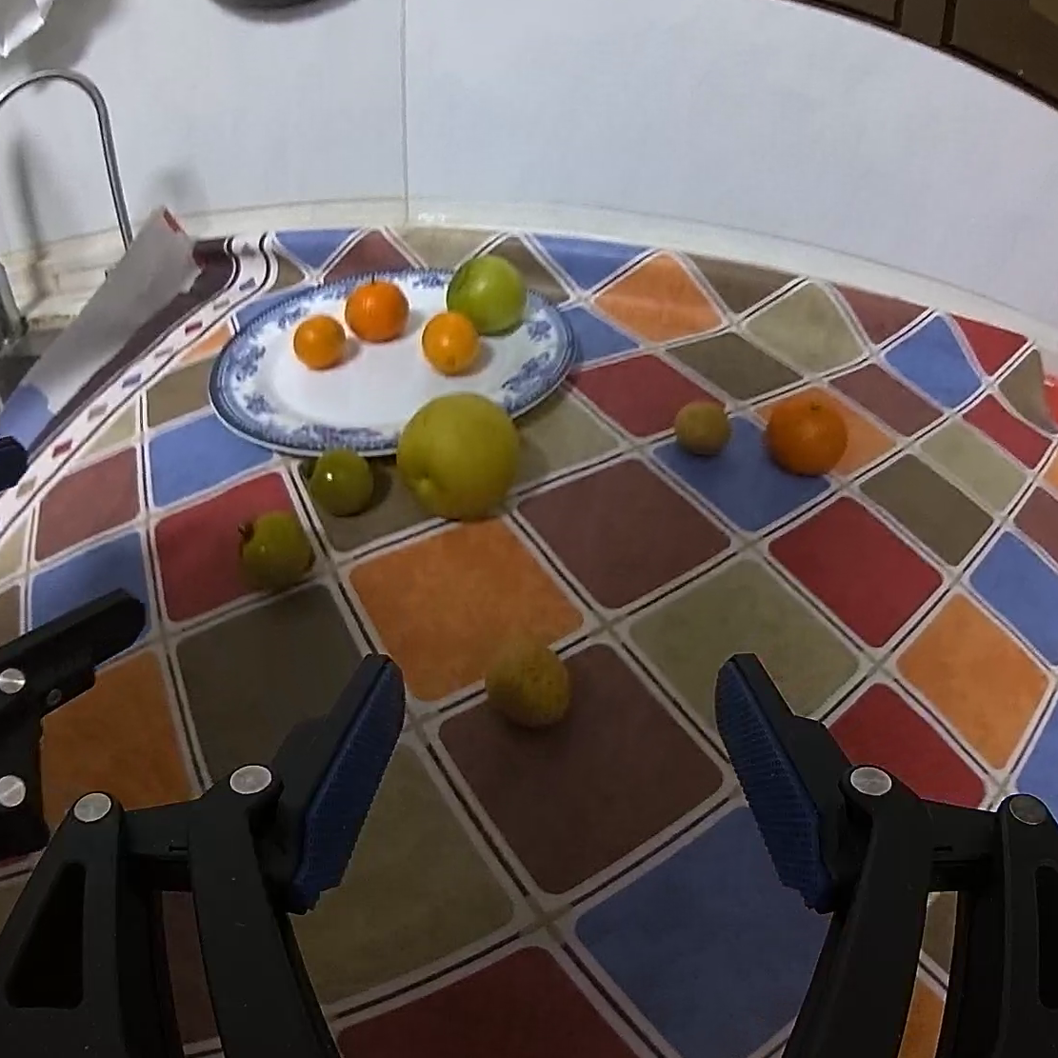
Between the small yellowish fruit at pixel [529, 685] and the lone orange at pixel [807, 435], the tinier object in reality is the small yellowish fruit.
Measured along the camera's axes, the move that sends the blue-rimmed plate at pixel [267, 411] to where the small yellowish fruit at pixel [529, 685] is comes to 0.144 m right, 0.102 m down and 0.108 m back.
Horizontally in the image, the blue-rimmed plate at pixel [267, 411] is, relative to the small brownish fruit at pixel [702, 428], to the left.
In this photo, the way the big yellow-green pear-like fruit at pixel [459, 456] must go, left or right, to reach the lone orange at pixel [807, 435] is right.
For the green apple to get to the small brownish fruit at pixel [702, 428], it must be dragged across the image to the right.
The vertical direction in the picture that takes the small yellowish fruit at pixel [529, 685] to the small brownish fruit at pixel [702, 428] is up.
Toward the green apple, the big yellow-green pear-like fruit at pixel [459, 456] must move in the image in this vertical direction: up.
